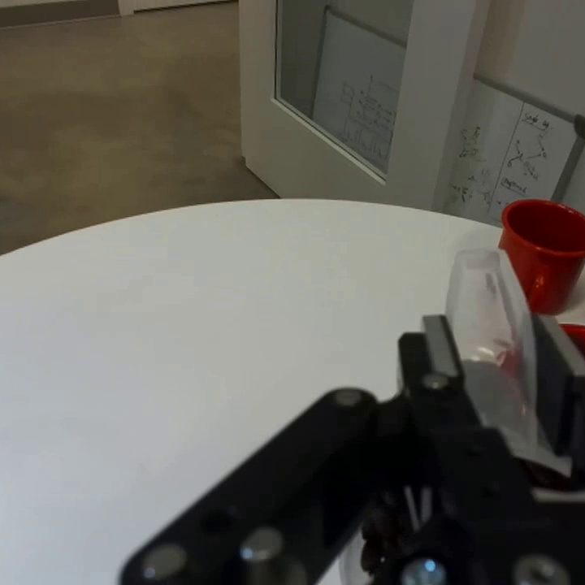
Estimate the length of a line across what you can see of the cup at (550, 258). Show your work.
Real span ≈ 7.5 cm
Endpoints: (502, 232), (578, 274)
Apparent span = √((578 - 502)² + (274 - 232)²) = 87 px
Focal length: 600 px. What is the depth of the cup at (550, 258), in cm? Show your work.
Distance = focal length · real span / apparent span = 600 · 7.5 / 87 = 51.7 cm
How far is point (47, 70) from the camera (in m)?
2.59
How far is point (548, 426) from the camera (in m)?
0.16
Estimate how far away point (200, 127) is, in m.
2.34
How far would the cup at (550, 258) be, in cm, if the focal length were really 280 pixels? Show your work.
Distance = focal length · real span / apparent span = 280 · 7.5 / 87 = 24.1 cm
